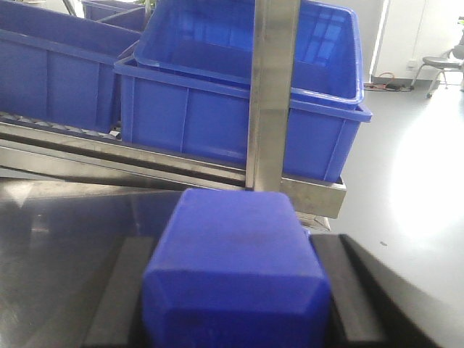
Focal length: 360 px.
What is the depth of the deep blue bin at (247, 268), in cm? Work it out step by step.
True size: about 3.9 cm
Opposite edges: (146, 268), (322, 268)
Size in pixels = 322 - 146 = 176 px
Distance = focal length * true size / size in pixels = 360 * 3.9 / 176 = 8.0 cm
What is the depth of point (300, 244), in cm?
8.9
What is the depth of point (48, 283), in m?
0.420
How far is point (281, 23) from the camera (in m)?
0.492
